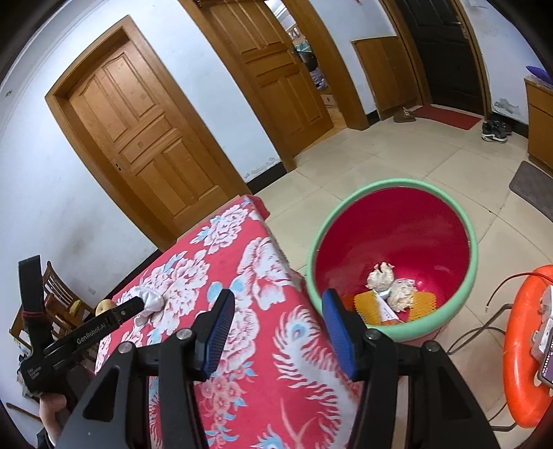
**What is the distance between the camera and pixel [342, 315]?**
90 mm.

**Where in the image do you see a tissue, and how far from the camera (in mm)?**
[150, 298], 320 mm

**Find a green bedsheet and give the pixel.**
I can't tell, because I don't see any green bedsheet.

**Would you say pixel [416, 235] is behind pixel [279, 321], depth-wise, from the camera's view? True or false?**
True

